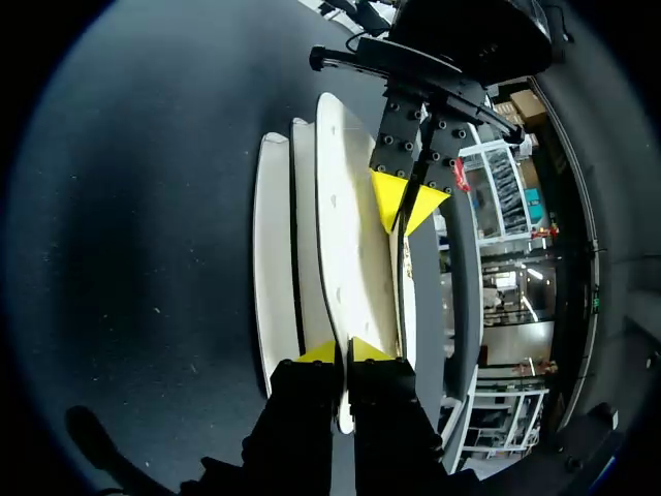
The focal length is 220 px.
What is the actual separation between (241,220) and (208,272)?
1.53 inches

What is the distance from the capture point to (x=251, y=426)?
0.102m

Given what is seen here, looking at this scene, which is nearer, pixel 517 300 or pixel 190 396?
pixel 190 396

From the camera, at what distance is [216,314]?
105mm

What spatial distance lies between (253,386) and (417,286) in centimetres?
28.8

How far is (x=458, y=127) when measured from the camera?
10.9 centimetres

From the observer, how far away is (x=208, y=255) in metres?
0.106

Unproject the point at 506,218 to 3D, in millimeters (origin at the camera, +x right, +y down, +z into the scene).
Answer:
(1927, -446, 2014)

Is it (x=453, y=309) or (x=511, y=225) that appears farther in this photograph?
(x=511, y=225)

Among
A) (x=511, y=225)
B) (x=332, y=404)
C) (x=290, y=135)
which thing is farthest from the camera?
(x=511, y=225)

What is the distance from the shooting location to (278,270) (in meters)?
0.132

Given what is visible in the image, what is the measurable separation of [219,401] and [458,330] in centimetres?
102.6

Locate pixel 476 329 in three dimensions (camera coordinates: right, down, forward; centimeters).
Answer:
(83.0, 44.9, 111.7)

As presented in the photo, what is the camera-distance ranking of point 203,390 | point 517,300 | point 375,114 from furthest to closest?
1. point 517,300
2. point 375,114
3. point 203,390

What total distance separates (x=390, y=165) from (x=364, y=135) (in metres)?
0.055

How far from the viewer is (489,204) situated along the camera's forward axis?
8.514 ft

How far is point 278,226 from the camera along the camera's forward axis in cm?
13.4

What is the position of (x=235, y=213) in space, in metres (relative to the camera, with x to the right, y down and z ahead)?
(-0.066, -0.027, 0.123)

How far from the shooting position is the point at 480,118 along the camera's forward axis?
0.334 feet

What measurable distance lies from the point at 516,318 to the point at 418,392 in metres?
4.677

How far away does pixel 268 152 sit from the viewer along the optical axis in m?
0.140

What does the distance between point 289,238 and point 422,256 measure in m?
0.299

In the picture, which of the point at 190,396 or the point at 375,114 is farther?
the point at 375,114
